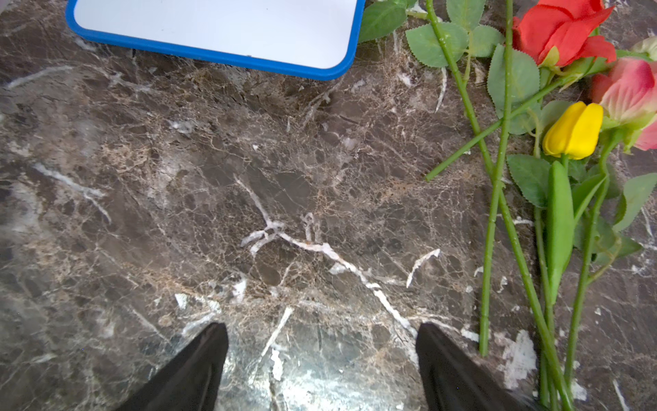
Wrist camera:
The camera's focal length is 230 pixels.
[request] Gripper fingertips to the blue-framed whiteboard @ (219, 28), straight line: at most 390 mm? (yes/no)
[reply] yes
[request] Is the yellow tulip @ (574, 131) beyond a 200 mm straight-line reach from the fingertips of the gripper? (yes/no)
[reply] yes
